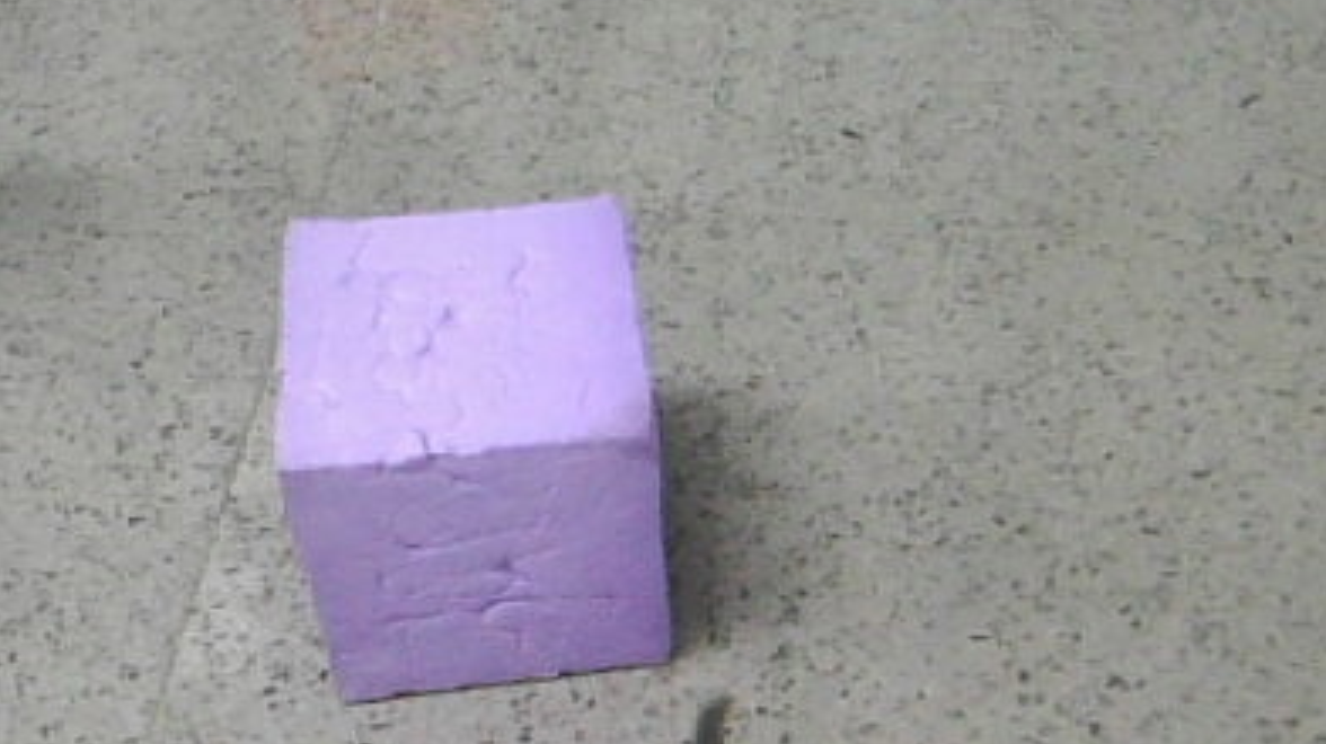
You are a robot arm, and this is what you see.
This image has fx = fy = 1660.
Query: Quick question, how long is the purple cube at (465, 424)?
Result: 8.1 centimetres
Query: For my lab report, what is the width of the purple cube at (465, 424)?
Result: 5.6 centimetres
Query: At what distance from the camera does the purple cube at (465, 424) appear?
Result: 25.4 centimetres
